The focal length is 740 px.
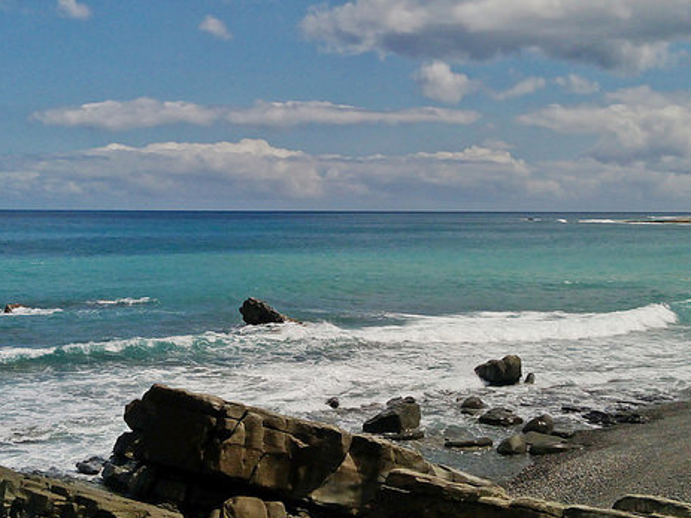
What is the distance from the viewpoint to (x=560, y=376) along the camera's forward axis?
2441 centimetres

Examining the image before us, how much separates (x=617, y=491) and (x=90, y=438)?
1105 centimetres

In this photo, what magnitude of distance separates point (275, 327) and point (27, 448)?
16719 mm

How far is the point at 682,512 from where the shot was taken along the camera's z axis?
7997mm

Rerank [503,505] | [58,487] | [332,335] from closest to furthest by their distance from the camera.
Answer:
1. [503,505]
2. [58,487]
3. [332,335]

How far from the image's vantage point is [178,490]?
13.1 meters

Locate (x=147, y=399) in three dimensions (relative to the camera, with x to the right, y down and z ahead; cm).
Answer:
(-376, 266, 1377)

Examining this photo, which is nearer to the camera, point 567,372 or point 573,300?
point 567,372

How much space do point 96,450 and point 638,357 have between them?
777 inches

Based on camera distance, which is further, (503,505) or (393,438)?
(393,438)

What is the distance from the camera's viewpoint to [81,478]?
1427 centimetres

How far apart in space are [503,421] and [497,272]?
4189 centimetres

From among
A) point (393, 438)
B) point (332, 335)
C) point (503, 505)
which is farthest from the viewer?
point (332, 335)

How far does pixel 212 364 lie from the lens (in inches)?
989

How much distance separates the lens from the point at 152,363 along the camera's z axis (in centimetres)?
2520

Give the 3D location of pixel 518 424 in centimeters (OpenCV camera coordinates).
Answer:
(420, 406, 1865)

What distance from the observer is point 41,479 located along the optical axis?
40.1 feet

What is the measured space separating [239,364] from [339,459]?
1275 cm

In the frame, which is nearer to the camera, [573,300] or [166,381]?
[166,381]

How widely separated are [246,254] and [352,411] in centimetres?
6067

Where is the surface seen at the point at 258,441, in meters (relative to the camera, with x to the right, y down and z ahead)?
(-1.53, 3.20, 12.95)

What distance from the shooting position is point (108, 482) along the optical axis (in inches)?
546

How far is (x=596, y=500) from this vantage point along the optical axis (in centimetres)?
1294
